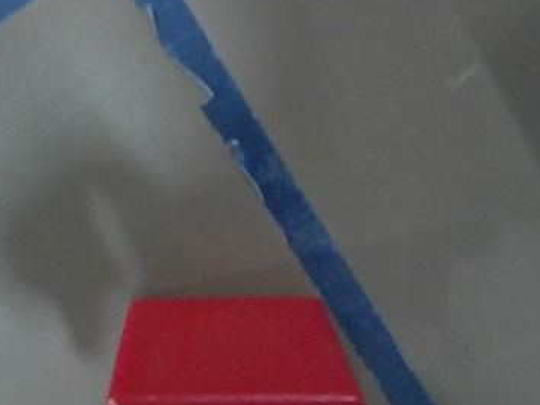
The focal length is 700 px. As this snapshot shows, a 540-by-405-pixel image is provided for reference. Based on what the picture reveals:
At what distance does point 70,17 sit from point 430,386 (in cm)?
13.1

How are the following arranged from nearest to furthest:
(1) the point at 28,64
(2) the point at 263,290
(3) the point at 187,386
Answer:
(3) the point at 187,386 < (1) the point at 28,64 < (2) the point at 263,290

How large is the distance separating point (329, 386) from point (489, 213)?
6.8cm

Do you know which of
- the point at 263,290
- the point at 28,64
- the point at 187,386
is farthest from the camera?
the point at 263,290

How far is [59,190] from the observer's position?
169mm

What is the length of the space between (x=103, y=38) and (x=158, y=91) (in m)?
0.018

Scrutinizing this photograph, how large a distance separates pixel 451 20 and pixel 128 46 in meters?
0.075

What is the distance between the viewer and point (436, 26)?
0.168 m

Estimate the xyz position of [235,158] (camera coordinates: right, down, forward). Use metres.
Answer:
(-0.008, -0.011, 0.171)

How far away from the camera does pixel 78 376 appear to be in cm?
18.2

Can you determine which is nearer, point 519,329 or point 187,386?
point 187,386

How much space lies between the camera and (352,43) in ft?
0.547

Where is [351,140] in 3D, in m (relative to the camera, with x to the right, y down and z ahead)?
(0.019, -0.015, 0.173)

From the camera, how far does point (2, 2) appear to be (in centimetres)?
15.6

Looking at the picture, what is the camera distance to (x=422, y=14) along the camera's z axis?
0.546 ft

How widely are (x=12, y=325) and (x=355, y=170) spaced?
0.314 ft

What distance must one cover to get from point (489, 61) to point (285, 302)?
7.5 centimetres

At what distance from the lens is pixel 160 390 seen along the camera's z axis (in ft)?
0.448

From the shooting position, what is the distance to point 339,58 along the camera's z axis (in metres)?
0.167

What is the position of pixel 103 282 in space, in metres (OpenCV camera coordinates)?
(-0.042, 0.021, 0.176)

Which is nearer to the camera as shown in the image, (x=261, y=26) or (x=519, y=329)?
(x=261, y=26)

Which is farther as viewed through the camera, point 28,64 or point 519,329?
point 519,329

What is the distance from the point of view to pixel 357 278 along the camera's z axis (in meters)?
0.183
